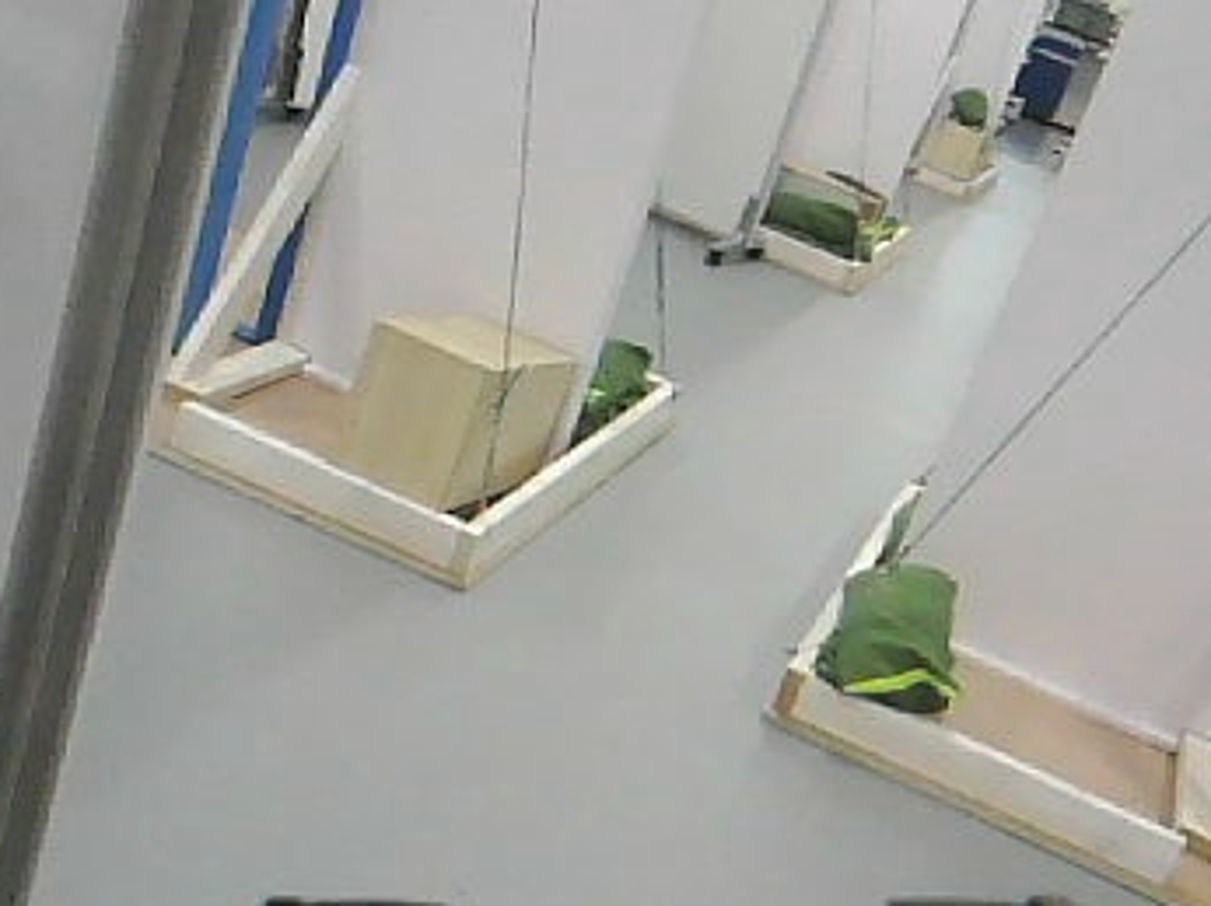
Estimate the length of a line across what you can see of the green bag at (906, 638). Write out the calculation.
Actual size ≈ 18.3 cm
Edges: (827, 638), (950, 638)
Size in the image = 950 − 827 = 123 px
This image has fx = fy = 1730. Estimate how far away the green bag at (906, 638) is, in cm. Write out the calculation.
Distance = focal length × actual size ÷ size in the image = 1730 × 18.3 ÷ 123 = 257.4 cm
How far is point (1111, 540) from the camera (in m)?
2.791
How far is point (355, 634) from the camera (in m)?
2.355
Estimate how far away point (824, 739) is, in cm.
249.1
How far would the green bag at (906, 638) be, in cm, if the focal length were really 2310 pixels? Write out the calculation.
Distance = focal length × actual size ÷ size in the image = 2310 × 18.3 ÷ 123 = 343.7 cm
